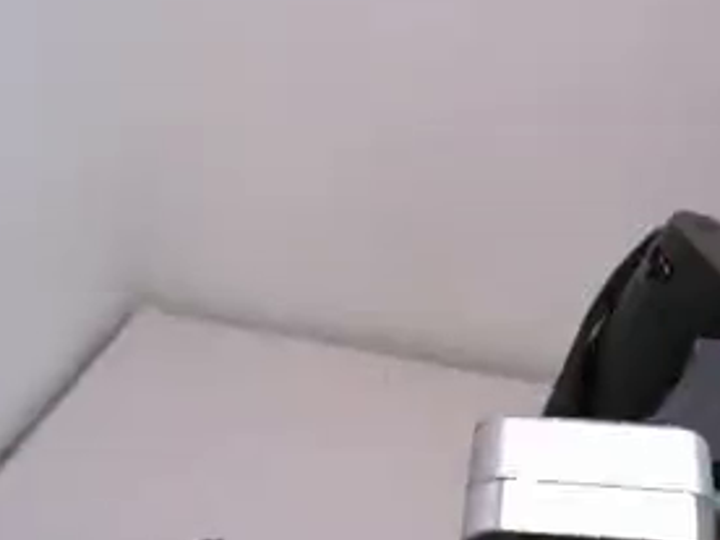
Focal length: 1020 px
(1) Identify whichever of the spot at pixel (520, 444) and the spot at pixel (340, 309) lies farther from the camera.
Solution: The spot at pixel (340, 309).
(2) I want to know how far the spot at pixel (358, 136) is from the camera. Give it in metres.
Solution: 0.978 metres.
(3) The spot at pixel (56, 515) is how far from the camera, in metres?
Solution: 0.834 metres.
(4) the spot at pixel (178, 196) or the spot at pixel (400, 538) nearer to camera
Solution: The spot at pixel (400, 538).
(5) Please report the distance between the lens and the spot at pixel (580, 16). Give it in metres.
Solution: 0.875 metres.
